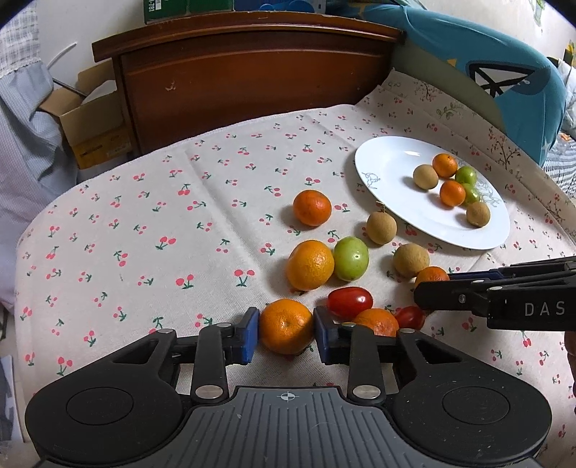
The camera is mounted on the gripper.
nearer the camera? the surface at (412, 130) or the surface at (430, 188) The surface at (430, 188)
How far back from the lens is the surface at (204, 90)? Approx. 0.320 m
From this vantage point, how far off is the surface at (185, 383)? Approx. 0.133 m
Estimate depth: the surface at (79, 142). Approx. 0.365 m
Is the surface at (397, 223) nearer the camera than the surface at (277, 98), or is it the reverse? The surface at (397, 223)
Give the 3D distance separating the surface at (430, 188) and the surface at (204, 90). Approx. 0.324 m
